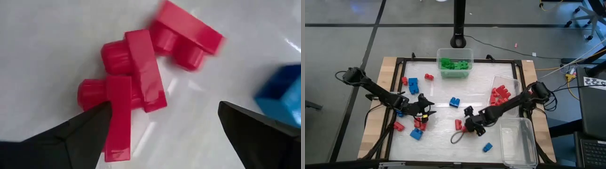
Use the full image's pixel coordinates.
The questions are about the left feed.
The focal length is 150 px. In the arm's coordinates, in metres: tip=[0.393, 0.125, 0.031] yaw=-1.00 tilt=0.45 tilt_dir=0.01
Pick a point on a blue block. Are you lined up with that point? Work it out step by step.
Blue block: pixel (282, 95)
Where the gripper would land: (162, 109)
Gap right in the picture ≈ 0.124 m
Gap up in the picture ≈ 0.008 m
Picture right, in the arm's axes = (cos(yaw), sin(yaw)) = (cos(-1.00), sin(-1.00)) = (0.540, -0.841)
Picture up, in the arm's axes = (-sin(yaw), cos(yaw)) = (0.841, 0.540)
Move = gap right * picture right + gap up * picture up = 0.124 * (0.540, -0.841) + 0.008 * (0.841, 0.540) = (0.074, -0.100) m
New position = tip + move = (0.393, 0.125) + (0.074, -0.100) = (0.467, 0.025) m
Distance to move = sqrt(0.074^2 + (-0.100)^2) = 0.124 m
Lined up (within 0.02 m)? 0.124 >= 0.02, so no
